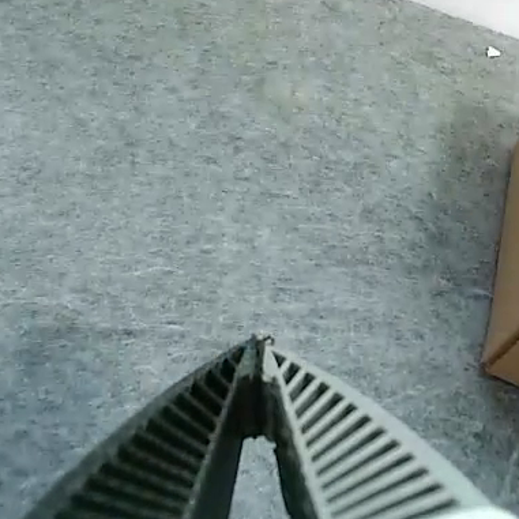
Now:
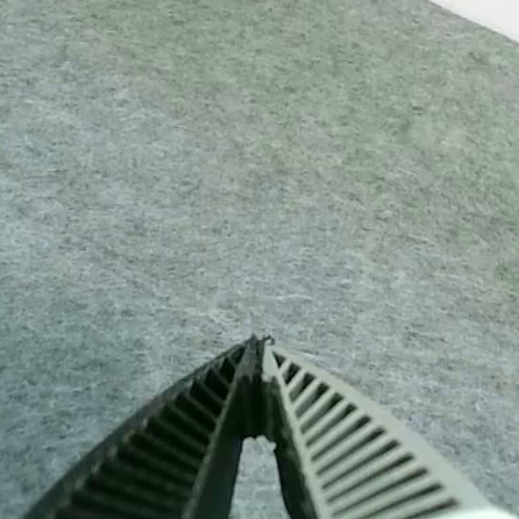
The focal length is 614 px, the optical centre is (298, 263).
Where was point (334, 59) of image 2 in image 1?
[180, 21]
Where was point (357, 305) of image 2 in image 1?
[221, 269]
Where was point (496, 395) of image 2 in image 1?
[368, 336]
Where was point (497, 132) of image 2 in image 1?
[355, 78]
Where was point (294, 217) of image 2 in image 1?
[148, 188]
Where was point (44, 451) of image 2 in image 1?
out of view
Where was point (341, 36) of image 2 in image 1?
out of view
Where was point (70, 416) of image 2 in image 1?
out of view
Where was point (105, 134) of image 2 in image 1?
out of view
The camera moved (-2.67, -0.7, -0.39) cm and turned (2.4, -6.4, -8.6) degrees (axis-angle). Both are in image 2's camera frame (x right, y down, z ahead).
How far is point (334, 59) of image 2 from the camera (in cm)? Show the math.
In image 1: (180, 21)
Lens distortion: small
Corrected for the turn = (180, 21) rotated by (-2.4, 6.4, 8.6) degrees = (285, 43)
Parallax in x = 285 - 334 = -49 px
Pixels from centre = 285 - 298 = -13 px
Depth = (focal length * move right - pixels from centre * move ahead) / parallax = (614 * (-2.67) - (-13) * (-0.39)) / (-49) = (-1639.38 - 5.07) / (-49) = -1644.45 / (-49) = 33.6 cm
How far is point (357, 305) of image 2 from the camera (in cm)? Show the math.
In image 1: (221, 269)
Lens distortion: small
Corrected for the turn = (221, 269) rotated by (-2.4, 6.4, 8.6) degrees = (288, 288)
Parallax in x = 288 - 357 = -69 px
Pixels from centre = 288 - 298 = -10 px
Depth = (focal length * move right - pixels from centre * move ahead) / parallax = (614 * (-2.67) - (-10) * (-0.39)) / (-69) = (-1639.38 - 3.9) / (-69) = -1643.28 / (-69) = 23.8 cm
